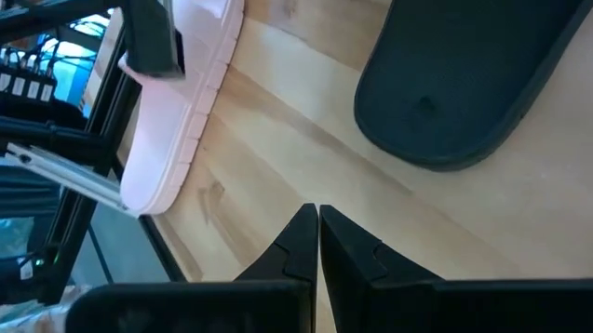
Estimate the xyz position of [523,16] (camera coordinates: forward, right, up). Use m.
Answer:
(0.124, 0.094, 0.062)

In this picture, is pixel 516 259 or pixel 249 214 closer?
pixel 516 259

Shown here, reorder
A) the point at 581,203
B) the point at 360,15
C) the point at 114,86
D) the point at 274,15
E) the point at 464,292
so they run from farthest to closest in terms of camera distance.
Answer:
the point at 114,86, the point at 274,15, the point at 360,15, the point at 581,203, the point at 464,292

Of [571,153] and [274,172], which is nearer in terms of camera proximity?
[571,153]

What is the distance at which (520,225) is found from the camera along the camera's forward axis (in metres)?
0.14

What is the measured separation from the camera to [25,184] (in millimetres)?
2019

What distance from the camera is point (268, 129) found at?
239 mm

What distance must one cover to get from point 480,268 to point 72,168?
1.301 feet

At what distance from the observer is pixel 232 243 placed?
0.25 meters

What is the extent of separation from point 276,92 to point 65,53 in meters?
1.42

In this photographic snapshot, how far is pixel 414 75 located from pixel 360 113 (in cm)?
3.2

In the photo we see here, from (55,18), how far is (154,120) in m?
0.15

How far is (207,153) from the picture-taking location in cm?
28.5

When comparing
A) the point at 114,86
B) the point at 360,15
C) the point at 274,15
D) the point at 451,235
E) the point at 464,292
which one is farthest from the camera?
the point at 114,86

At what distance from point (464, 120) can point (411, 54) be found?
44mm

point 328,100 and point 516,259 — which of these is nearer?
point 516,259

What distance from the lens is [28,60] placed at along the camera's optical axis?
114.6cm

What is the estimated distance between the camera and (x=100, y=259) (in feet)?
7.14

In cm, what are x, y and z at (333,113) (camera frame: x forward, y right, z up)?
(20.4, 2.5, 3.5)

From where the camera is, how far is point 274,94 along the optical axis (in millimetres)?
240

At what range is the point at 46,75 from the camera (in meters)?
1.22

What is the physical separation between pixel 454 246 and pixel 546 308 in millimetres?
129

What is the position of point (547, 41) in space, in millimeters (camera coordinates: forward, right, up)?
(119, 99, 49)
